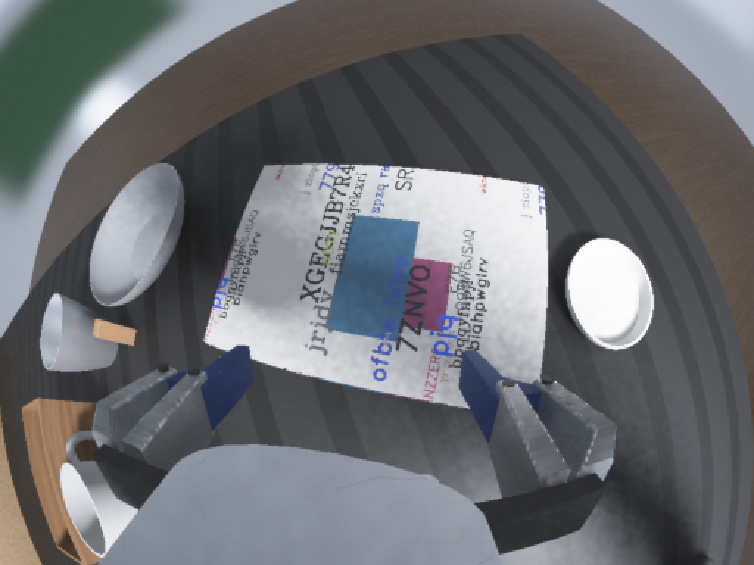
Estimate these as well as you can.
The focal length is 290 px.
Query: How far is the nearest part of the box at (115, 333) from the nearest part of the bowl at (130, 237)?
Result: 15 mm
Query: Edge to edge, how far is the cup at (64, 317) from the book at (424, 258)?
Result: 163 mm
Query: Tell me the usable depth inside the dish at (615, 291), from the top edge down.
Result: 13 mm
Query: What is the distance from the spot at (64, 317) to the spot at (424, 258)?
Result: 342 mm
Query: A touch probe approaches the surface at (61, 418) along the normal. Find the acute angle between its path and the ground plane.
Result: 0°
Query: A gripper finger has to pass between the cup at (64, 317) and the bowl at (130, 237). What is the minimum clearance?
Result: 19 mm
